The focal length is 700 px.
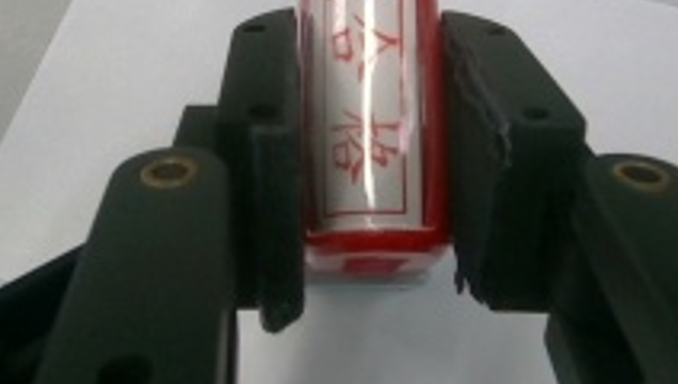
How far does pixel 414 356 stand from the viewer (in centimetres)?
13.3

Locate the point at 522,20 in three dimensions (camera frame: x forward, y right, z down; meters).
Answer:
(0.145, 0.039, -0.036)

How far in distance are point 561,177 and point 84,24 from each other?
0.106 m

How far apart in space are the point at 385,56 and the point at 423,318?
0.056 m

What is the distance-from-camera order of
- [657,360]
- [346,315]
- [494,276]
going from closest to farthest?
1. [657,360]
2. [494,276]
3. [346,315]

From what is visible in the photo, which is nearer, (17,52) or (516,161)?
(516,161)

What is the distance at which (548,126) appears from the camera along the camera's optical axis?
0.081 metres

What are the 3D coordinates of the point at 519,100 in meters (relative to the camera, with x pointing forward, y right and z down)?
(0.087, 0.022, -0.011)

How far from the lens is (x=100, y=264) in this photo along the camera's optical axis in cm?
6.6

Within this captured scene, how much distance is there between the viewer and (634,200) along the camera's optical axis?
0.077 m

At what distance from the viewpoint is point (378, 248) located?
0.327 ft

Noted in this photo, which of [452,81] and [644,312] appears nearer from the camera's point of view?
[644,312]

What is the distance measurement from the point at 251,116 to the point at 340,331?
0.201ft

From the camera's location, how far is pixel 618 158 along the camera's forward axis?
3.31 inches

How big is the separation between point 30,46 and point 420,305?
9.7cm

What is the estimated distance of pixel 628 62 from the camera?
14.4cm

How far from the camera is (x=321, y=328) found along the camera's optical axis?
5.27 inches

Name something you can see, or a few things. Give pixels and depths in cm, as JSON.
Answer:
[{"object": "small cylindrical stamp", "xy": [369, 116], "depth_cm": 10.0}]
